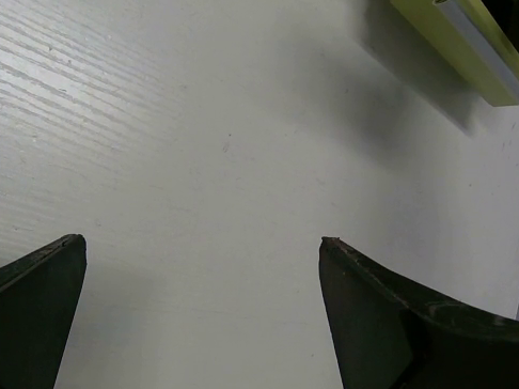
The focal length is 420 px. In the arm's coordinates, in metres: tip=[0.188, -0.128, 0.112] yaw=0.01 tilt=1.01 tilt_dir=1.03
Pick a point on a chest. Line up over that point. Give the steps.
Chest: pixel (458, 34)
Going straight down, the gripper lands at: (87, 217)
Error right in the image ≈ 0.301 m
Error up in the image ≈ 0.138 m
Image right, in the arm's axes = (cos(yaw), sin(yaw)) = (cos(0.01), sin(0.01)) = (1.000, 0.010)
Image up, in the arm's axes = (-sin(yaw), cos(yaw)) = (-0.010, 1.000)
Move = error right * image right + error up * image up = 0.301 * (1.000, 0.010) + 0.138 * (-0.010, 1.000) = (0.300, 0.141) m
Target = tip + move = (0.188, -0.128) + (0.300, 0.141) = (0.488, 0.013) m
Distance to move = sqrt(0.300^2 + 0.141^2) = 0.331 m
Lined up before moving (within 0.02 m)? 0.331 >= 0.02, so no
